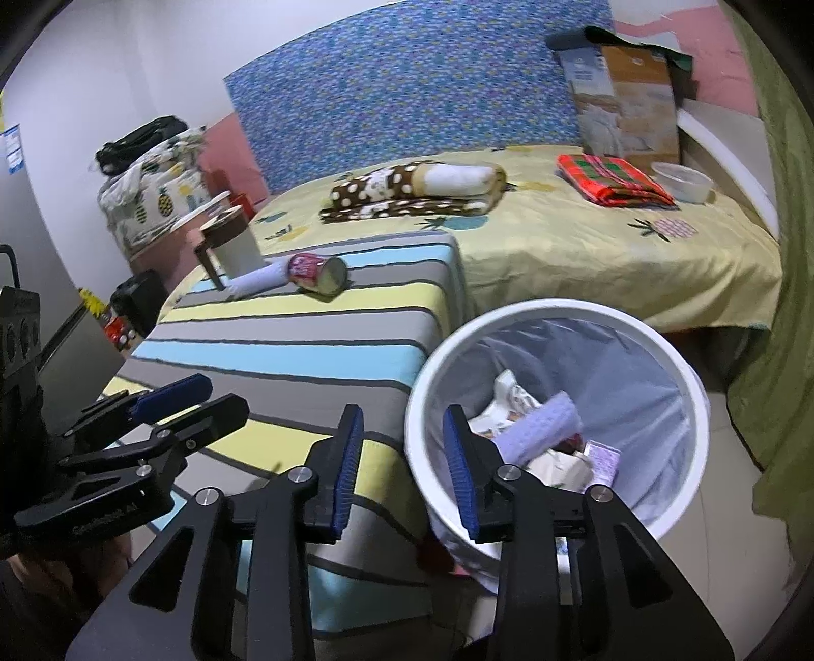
is the red can at <312, 271> thinner than 2.3 cm across
(Y/N) Answer: N
I'm wondering how far the striped cover at <300, 356> is from the brown polka-dot blanket at <419, 186>. [centimeters] Answer: 58.6
Which object lies further away from the lens, the red can at <312, 271> or the brown polka-dot blanket at <419, 186>? Answer: brown polka-dot blanket
Distance of the white trash bin at <640, 398> from the lens? [centimeters] Answer: 22.1
